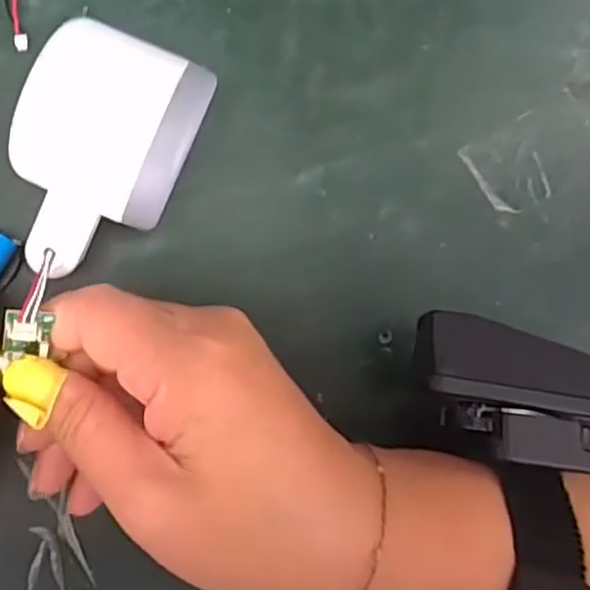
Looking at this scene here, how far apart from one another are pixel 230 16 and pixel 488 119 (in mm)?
113

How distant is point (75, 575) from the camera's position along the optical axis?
9.77 inches

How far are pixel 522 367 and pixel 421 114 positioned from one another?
106 mm

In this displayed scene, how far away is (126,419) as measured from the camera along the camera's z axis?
202mm

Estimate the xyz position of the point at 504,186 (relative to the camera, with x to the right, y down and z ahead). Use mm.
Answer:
(82, -46, 286)

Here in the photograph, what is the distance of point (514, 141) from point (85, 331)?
0.190 metres

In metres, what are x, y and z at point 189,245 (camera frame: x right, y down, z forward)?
(-0.042, -0.020, 0.258)

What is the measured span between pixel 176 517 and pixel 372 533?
57 mm

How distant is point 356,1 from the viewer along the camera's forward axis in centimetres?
26.9

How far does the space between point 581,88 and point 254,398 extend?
0.198m

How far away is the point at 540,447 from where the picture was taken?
223 millimetres

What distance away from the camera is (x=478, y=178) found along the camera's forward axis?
284mm

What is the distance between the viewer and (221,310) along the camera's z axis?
8.46 inches

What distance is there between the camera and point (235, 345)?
7.97 inches

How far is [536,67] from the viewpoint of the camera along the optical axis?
0.950 ft

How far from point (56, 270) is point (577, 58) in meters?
0.229

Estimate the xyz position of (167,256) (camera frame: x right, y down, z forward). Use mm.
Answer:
(-50, -16, 255)

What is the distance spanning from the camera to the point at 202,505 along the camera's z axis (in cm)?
19.1
